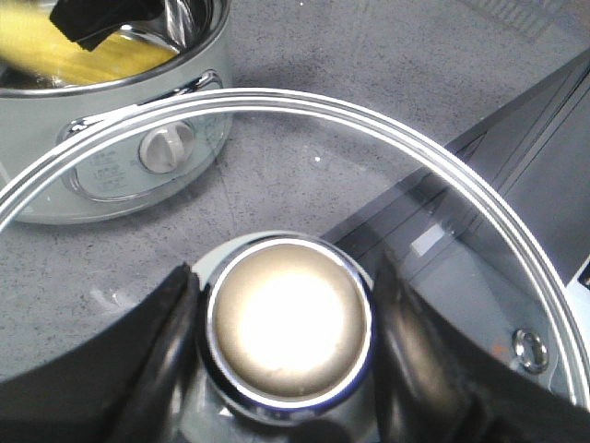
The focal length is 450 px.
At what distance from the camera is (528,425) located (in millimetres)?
60

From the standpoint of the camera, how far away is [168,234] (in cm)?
36.1

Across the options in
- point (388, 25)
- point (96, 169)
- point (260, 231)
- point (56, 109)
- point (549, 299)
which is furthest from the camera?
point (388, 25)

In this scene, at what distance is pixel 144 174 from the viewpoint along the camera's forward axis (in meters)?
0.31

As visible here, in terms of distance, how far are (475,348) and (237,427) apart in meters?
0.06

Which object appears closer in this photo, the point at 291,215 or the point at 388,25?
the point at 291,215

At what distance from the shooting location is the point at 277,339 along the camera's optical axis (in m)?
0.10

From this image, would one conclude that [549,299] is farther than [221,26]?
No

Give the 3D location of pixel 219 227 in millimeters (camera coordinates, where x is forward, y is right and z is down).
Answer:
(373, -63, 22)

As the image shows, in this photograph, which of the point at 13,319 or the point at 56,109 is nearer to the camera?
the point at 56,109

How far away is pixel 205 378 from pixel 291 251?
0.119ft

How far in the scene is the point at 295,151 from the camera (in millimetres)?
445

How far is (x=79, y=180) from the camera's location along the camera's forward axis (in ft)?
0.94

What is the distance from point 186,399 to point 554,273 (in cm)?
15.3

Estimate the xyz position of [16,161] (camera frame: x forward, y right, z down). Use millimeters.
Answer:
(280, -172, -25)

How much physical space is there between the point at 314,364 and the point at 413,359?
0.87 inches

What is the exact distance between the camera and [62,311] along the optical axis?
1.016 feet

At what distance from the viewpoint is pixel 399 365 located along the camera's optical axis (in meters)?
0.09

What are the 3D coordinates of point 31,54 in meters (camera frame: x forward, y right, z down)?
(0.367, -0.212, -0.117)

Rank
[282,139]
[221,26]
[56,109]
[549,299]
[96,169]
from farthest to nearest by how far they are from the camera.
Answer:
1. [282,139]
2. [221,26]
3. [96,169]
4. [56,109]
5. [549,299]

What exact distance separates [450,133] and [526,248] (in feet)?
1.08

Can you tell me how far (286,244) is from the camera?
0.11 metres

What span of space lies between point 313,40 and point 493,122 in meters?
0.24
